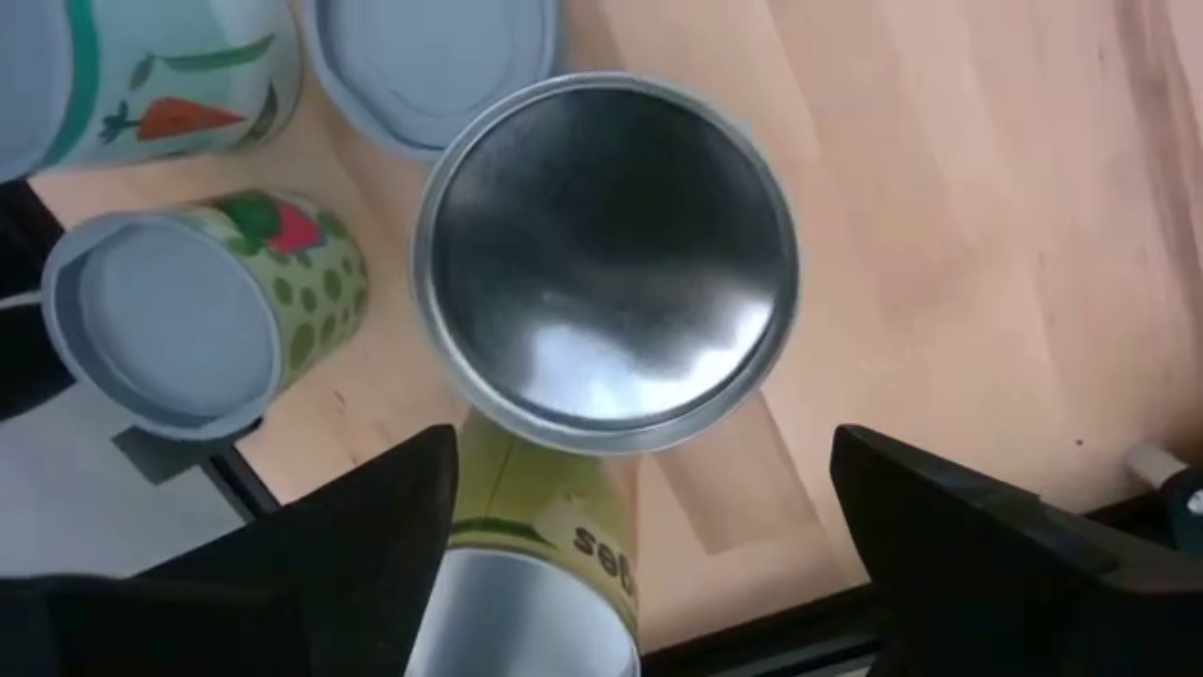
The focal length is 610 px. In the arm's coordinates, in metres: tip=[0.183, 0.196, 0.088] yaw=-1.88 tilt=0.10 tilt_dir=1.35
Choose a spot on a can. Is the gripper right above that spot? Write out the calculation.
Can: at (207, 292)
Spot straight below the gripper: (655, 432)
Gap right in the image: about -0.116 m
Gap up in the image: about 0.012 m
Image right, in the arm's axes = (cos(yaw), sin(yaw)) = (cos(-1.88), sin(-1.88)) = (-0.304, -0.953)
Image up, in the arm's axes = (-sin(yaw), cos(yaw)) = (0.953, -0.304)
Move = gap right * image right + gap up * image up = -0.116 * (-0.304, -0.953) + 0.012 * (0.953, -0.304) = (0.047, 0.107) m
New position = tip + move = (0.183, 0.196) + (0.047, 0.107) = (0.230, 0.303) m
Distance to move = sqrt(0.047^2 + 0.107^2) = 0.117 m
Lined up (within 0.02 m)? 0.117 >= 0.02, so no
